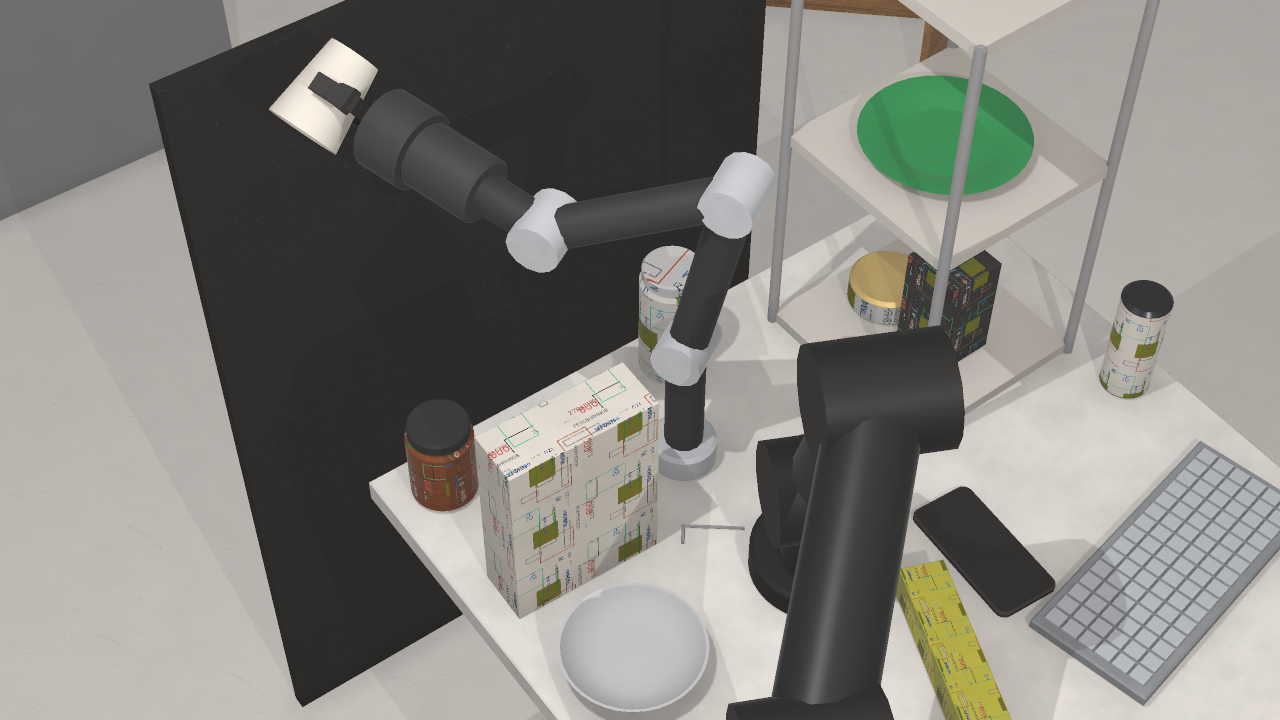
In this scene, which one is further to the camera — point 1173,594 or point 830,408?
point 1173,594

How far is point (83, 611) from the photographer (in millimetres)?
2983

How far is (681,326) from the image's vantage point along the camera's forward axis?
1.879 metres

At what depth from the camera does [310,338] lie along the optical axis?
7.790ft

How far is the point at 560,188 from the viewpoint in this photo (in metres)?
2.481

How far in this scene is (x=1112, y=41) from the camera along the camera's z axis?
3854 millimetres

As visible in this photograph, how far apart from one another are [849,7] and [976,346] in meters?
1.893

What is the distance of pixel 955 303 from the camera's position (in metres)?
2.037

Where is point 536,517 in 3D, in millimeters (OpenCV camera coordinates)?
(-95, 144, 1825)

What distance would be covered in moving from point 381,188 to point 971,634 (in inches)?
33.98

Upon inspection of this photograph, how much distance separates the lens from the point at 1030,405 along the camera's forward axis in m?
2.104

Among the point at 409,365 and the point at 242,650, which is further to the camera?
the point at 242,650

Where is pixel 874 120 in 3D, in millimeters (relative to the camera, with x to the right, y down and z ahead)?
(232, -237, 1973)

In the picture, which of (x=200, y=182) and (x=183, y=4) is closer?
(x=200, y=182)

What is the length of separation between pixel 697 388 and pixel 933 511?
274 millimetres

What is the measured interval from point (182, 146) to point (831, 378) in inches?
32.66

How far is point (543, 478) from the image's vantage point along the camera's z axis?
1790 millimetres
